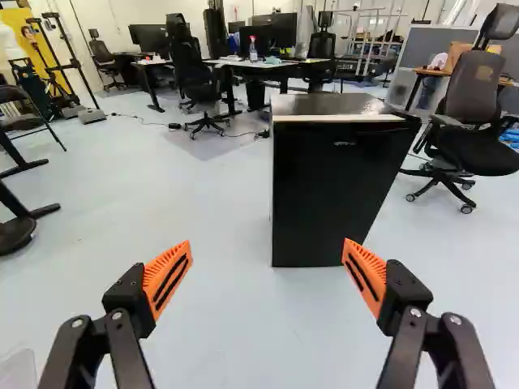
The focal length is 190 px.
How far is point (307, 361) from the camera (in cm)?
76.6
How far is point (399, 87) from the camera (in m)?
3.189
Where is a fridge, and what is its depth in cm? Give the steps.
Location: (345, 182)
Edges: (272, 180), (394, 179)
Size in pixels = √((394 - 272)² + (180 - 179)²) = 122 px
Real size ≈ 46.2 cm
Depth = focal length × real size / size in pixels = 190 × 46.2 / 122 = 72.0 cm
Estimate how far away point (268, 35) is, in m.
1.963
